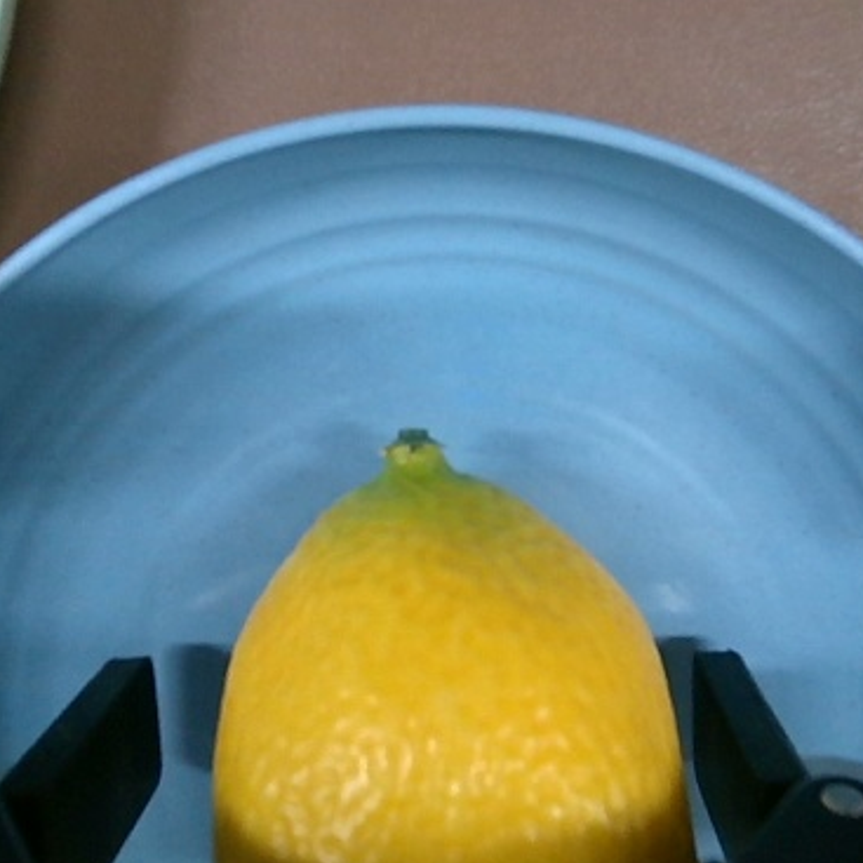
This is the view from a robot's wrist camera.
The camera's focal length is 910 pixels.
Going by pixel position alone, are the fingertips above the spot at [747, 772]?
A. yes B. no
A.
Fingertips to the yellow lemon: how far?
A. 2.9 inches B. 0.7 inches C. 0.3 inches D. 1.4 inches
A.
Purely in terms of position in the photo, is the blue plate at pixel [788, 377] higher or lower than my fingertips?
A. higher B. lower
A.
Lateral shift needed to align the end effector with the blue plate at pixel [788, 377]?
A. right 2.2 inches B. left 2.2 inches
A.
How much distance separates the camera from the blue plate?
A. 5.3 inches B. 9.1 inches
A.
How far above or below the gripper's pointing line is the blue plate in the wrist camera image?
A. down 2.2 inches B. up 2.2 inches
B.
